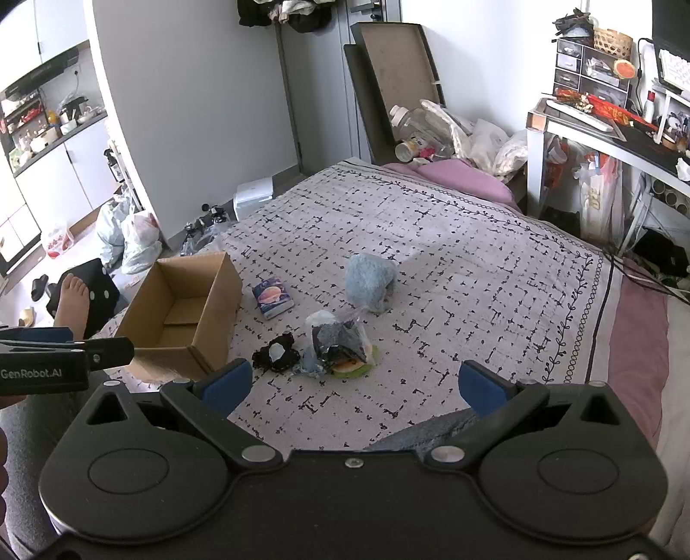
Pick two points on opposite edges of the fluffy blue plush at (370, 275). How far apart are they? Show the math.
Physical size ≈ 7.1 cm
Opposite edges: (365, 306), (375, 255)
Apparent size = √((375 − 365)² + (306 − 255)²) = 52 px
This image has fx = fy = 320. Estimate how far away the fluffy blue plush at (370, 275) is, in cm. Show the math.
Depth = focal length × physical size ÷ apparent size = 320 × 7.1 ÷ 52 = 43.7 cm
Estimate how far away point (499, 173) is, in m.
0.759
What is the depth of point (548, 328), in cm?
41.2
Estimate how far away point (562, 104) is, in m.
0.507
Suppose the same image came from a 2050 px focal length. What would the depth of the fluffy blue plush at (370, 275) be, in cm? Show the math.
Depth = focal length × physical size ÷ apparent size = 2050 × 7.1 ÷ 52 = 279.9 cm
